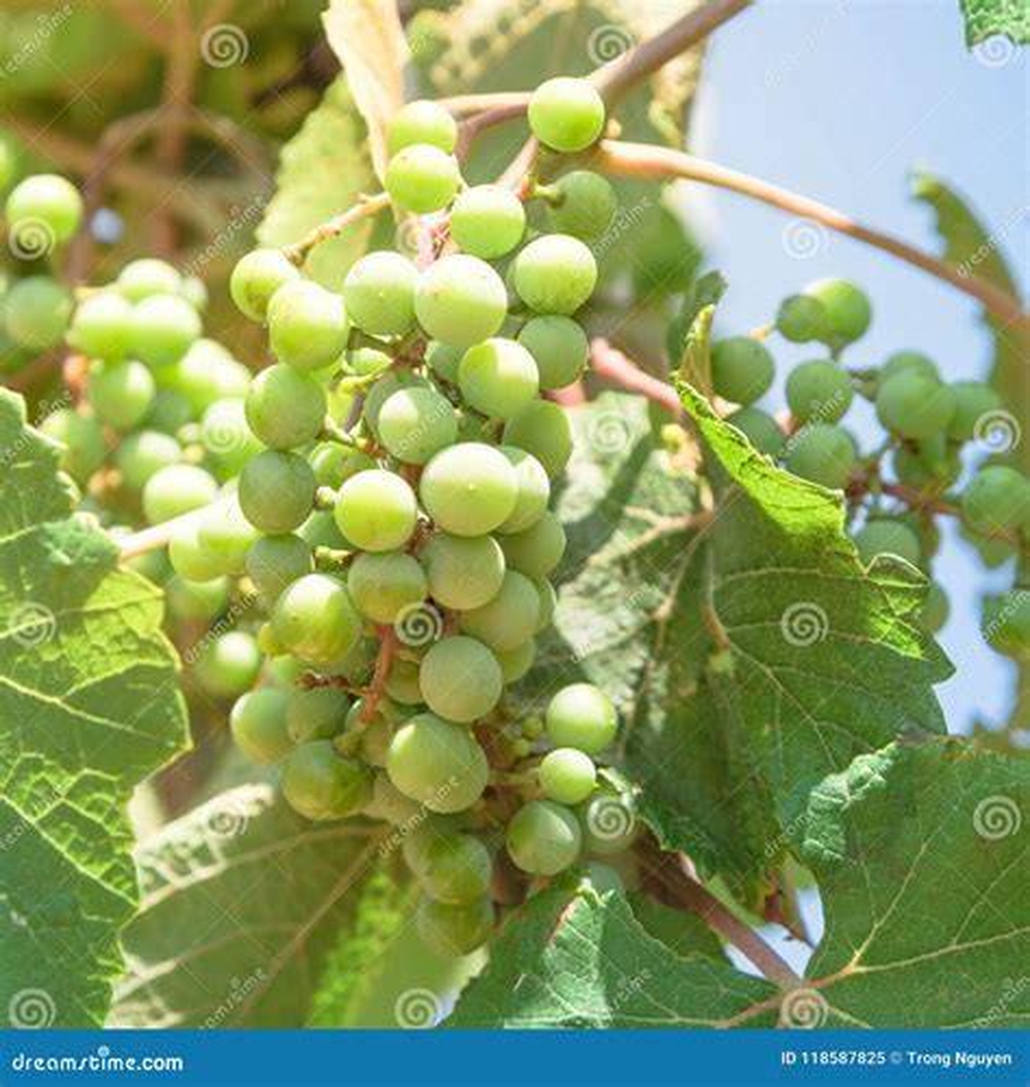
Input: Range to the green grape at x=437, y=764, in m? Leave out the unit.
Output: 0.398
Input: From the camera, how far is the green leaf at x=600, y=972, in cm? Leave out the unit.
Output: 41.6
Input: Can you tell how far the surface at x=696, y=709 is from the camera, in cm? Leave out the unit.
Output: 44.8
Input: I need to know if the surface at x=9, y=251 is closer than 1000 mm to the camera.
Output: Yep
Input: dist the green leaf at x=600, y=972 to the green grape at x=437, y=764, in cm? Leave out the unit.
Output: 4.4
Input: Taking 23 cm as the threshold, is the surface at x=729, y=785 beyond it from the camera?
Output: Yep
